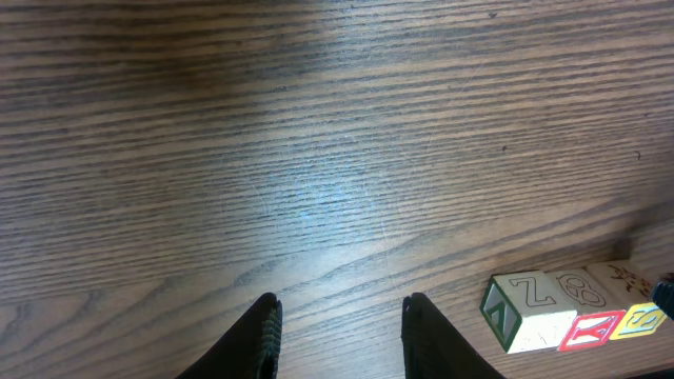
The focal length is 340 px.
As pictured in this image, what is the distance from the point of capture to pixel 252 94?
11.9 centimetres

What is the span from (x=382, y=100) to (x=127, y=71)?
8.7 cm

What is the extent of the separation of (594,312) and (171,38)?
223 mm

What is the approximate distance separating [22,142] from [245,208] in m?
0.078

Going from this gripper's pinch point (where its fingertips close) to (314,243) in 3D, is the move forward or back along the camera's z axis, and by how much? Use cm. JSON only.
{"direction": "forward", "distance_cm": 6.3}

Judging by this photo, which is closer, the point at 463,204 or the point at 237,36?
the point at 237,36

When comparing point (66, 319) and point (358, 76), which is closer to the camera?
point (358, 76)

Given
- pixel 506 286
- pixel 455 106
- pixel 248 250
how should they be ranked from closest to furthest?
pixel 455 106 < pixel 248 250 < pixel 506 286

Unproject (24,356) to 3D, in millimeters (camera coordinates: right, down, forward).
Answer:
(-155, 82, 168)

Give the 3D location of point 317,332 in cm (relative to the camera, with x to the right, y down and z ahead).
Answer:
(-1.2, 8.0, 19.3)

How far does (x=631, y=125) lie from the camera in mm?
152

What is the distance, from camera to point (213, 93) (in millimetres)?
117

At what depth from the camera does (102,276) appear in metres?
0.150

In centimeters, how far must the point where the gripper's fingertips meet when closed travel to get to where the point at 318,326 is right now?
10.5

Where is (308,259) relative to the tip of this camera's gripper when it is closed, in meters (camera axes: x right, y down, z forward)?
(-0.014, -0.001, 0.068)

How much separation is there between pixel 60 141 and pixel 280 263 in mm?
97

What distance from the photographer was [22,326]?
0.158 metres

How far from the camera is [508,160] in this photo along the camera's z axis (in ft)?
0.495

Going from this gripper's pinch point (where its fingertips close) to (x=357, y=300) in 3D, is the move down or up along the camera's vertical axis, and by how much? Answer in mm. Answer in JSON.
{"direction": "down", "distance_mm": 26}

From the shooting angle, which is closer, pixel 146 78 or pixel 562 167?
pixel 146 78

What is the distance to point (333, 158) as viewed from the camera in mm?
137

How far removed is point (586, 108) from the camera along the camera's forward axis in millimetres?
143

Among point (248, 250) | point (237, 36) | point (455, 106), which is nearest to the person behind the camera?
point (237, 36)

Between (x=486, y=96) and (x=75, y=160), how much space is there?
155mm

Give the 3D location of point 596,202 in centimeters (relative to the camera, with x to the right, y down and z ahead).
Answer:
(13.2, 0.6, 17.4)

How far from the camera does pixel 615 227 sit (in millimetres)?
186

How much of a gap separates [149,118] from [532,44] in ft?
0.462
